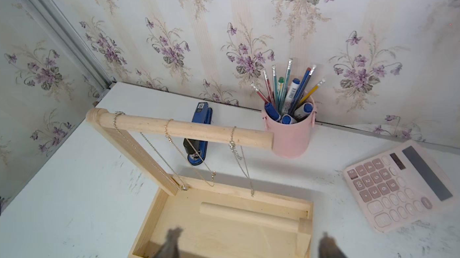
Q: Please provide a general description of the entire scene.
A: The photo shows a white surface against walls covered in floral wallpaper with purple flowers. A light wooden tray with a wooden frame stands in the foreground, with thin chains hanging from the frame's bar. A blue stapler, a pink cup filled with pens and pencils, and a pink calculator are also on the surface.
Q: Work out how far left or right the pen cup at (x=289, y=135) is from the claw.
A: 81mm right or so.
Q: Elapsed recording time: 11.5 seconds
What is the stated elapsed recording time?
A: 11.5 seconds
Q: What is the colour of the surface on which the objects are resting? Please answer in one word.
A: White
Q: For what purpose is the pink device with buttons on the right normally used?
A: Performing arithmetic calculations
